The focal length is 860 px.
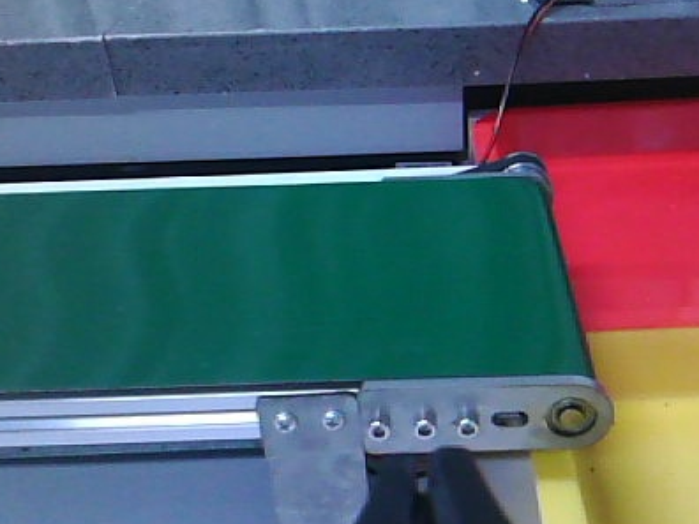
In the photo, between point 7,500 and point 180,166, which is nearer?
point 7,500

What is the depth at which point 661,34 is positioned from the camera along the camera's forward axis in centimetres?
52.2

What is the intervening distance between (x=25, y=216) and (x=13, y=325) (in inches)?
3.65

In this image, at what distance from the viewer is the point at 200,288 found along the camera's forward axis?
0.350 m

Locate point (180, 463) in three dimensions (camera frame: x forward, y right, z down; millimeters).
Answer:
(374, -71, 85)

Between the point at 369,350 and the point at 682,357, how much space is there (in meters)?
0.145

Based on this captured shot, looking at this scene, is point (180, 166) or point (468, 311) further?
point (180, 166)

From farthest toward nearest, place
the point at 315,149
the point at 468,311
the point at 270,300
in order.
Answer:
the point at 315,149
the point at 270,300
the point at 468,311

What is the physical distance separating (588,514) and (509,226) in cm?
12.4

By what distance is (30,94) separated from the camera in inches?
23.38

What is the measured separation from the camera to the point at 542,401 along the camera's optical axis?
0.905 feet

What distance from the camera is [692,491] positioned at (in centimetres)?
31.5

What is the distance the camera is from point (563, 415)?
10.90 inches

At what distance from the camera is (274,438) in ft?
0.974

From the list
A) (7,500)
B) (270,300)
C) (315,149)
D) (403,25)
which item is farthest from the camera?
(315,149)

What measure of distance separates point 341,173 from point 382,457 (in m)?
0.325

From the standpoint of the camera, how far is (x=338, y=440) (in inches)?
11.58

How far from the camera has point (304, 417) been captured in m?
0.291

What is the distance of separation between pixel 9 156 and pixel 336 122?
0.234 meters

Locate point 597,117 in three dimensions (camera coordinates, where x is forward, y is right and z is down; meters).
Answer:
(0.566, 0.165, -0.096)

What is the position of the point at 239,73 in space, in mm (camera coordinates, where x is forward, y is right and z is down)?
(569, -70, -121)

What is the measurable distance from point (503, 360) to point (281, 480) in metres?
0.090

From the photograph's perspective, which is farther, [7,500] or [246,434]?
[7,500]
